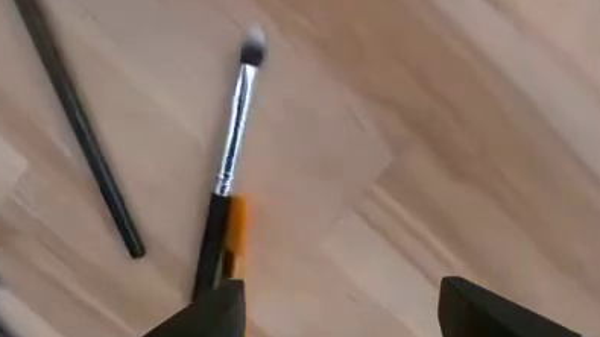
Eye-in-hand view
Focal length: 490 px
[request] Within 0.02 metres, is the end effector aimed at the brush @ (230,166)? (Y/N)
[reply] N
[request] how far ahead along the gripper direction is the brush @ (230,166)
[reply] roughly 5.5 centimetres
